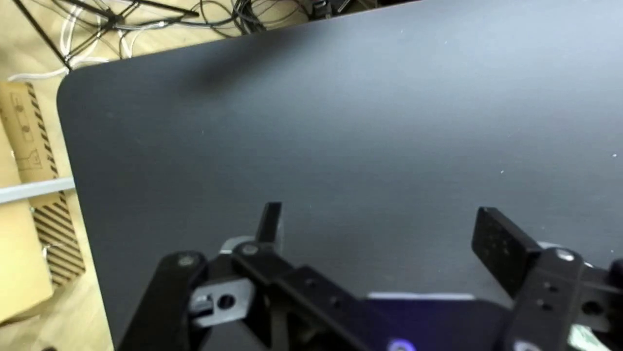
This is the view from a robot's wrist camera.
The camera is 45.8 centimeters above the work surface.
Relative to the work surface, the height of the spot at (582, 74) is 0.0 centimeters.
